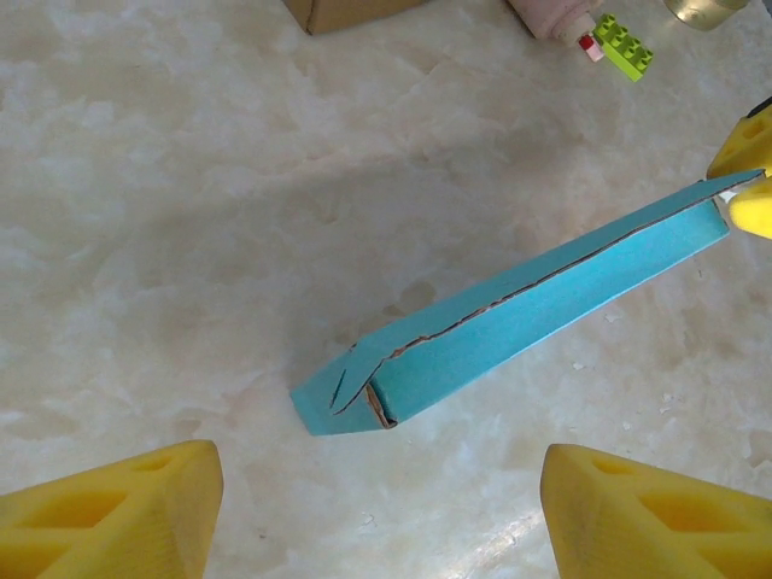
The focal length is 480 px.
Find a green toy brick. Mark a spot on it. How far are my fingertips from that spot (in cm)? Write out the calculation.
Where the fingertips would meet: pixel (382, 466), depth ≈ 9.4 cm
Green toy brick: pixel (621, 46), depth ≈ 43.2 cm
Ahead = object depth − fingertip depth = 43.2 − 9.4 = 33.8 cm
Right of the fingertips ≈ 22.4 cm
Down from the fingertips ≈ -26.2 cm
Total distance = √(ahead² + right² + down²) = √(33.8² + 22.4² + (-26.2)²) = 48.3 cm
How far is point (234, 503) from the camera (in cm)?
24.2
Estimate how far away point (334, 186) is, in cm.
30.9
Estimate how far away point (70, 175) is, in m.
0.26
